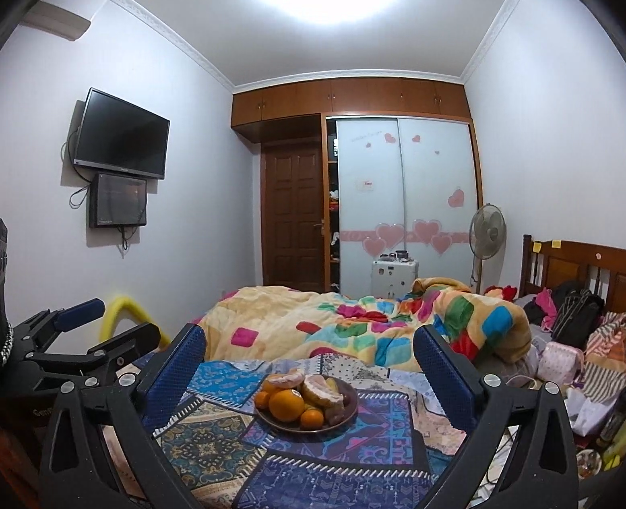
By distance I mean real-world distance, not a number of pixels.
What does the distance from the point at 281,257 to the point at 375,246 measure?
1.269 metres

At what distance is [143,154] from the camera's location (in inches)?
46.30

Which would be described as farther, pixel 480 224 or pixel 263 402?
pixel 480 224

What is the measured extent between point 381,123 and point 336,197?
0.882m

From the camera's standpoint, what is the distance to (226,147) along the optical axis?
2335 millimetres

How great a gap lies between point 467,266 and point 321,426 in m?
2.250

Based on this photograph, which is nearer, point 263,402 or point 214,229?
point 263,402

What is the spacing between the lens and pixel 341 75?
206.6 cm

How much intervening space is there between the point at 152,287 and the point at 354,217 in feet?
5.867

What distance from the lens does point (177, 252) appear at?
5.548 feet

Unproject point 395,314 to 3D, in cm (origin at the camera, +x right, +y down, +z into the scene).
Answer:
(40.4, 29.0, 114.8)

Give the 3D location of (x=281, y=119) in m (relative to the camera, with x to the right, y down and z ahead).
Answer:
(-0.317, -1.395, 2.291)

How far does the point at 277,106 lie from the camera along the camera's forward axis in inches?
89.09

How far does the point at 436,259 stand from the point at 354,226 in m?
0.842

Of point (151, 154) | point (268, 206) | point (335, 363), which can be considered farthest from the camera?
point (268, 206)

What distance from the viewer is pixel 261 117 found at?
2.308 metres

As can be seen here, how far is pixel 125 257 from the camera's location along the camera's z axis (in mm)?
1183

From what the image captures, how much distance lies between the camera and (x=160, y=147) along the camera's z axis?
1.317 meters

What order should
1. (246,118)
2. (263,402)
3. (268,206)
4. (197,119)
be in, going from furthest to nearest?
(268,206) → (246,118) → (197,119) → (263,402)

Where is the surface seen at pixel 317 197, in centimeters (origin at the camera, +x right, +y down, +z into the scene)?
(5.8, -67.3, 290.0)

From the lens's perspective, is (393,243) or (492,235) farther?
(393,243)

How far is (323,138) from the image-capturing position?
2.215 m

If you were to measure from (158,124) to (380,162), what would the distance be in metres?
1.894
